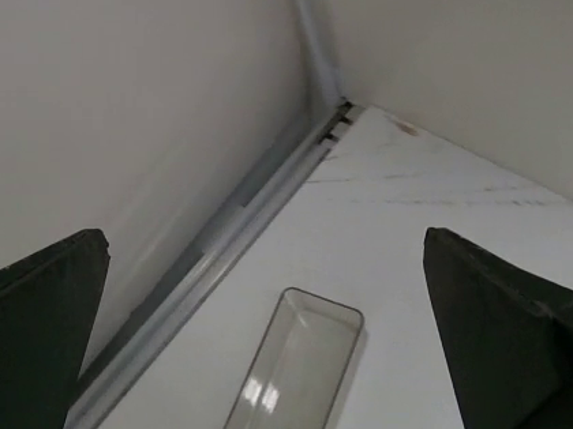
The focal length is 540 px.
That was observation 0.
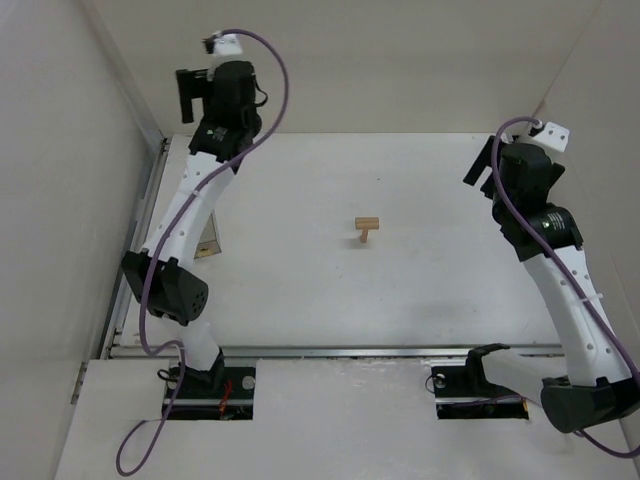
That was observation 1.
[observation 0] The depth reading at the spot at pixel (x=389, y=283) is 21.1 inches.
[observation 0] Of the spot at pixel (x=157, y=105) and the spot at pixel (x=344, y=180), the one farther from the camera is the spot at pixel (x=344, y=180).
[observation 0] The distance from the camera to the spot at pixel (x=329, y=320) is 20.9 inches.
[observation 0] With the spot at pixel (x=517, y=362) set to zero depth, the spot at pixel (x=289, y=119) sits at 23.5 inches.
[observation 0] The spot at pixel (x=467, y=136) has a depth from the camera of 22.3 inches.
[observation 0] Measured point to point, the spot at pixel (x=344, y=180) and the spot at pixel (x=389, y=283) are 5.2 inches apart.
